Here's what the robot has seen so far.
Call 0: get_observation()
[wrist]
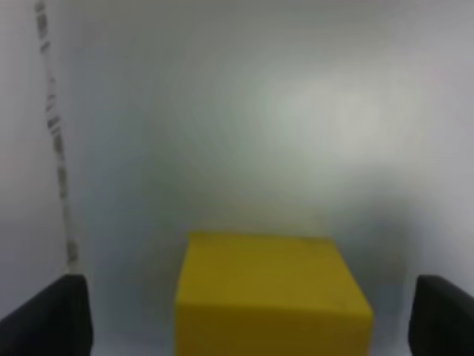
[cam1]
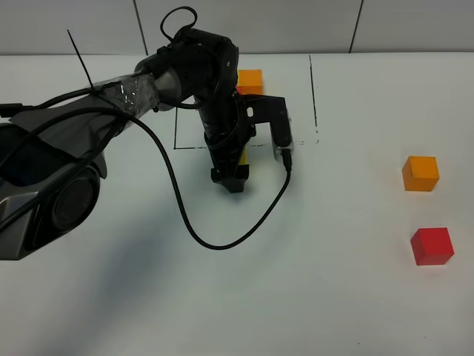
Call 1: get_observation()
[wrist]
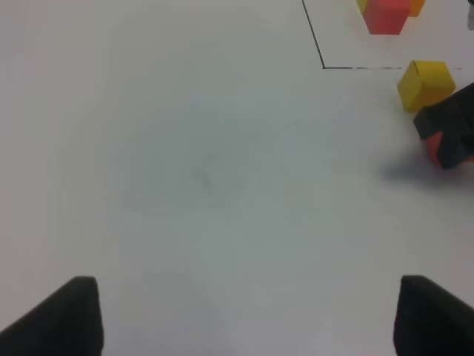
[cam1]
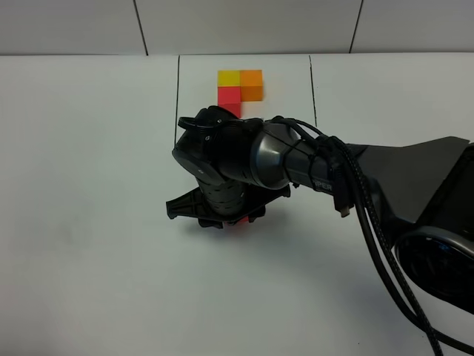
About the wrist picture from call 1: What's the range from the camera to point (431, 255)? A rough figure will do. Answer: The estimated depth of point (431, 255) from the camera is 16 inches.
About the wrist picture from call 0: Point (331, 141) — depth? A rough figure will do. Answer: The z-distance from the camera to point (331, 141) is 5 inches.
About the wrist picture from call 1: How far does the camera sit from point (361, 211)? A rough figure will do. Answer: From the lens, point (361, 211) is about 16 inches away.
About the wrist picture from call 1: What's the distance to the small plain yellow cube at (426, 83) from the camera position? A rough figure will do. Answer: The depth of the small plain yellow cube at (426, 83) is 18 inches.
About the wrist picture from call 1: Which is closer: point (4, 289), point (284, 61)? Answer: Between point (4, 289) and point (284, 61), the one more in the foreground is point (4, 289).
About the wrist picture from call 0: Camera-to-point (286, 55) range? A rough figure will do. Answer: In camera coordinates, point (286, 55) has a depth of 5 inches.
